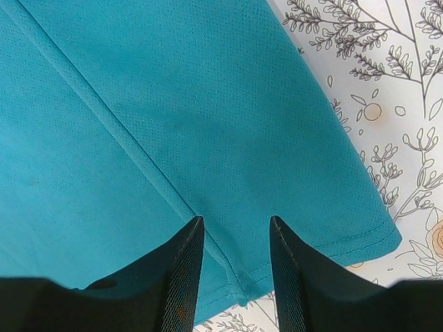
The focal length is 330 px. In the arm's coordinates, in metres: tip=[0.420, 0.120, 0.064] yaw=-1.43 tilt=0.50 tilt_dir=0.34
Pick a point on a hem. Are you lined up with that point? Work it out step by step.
Hem: pixel (322, 244)
Spot straight below the gripper: (245, 182)
Gap right in the picture ≈ 0.048 m
Gap up in the picture ≈ -0.038 m
Picture right, in the arm's axes = (cos(yaw), sin(yaw)) = (cos(-1.43), sin(-1.43)) = (0.140, -0.990)
Picture up, in the arm's axes = (-sin(yaw), cos(yaw)) = (0.990, 0.140)
Move = gap right * picture right + gap up * picture up = 0.048 * (0.140, -0.990) + (-0.038) * (0.990, 0.140) = (-0.031, -0.053) m
Goal = tip + move = (0.420, 0.120) + (-0.031, -0.053) = (0.389, 0.067) m
Length of the move = sqrt((-0.031)^2 + (-0.053)^2) = 0.061 m
Lined up (within 0.02 m)? 0.061 >= 0.02, so no
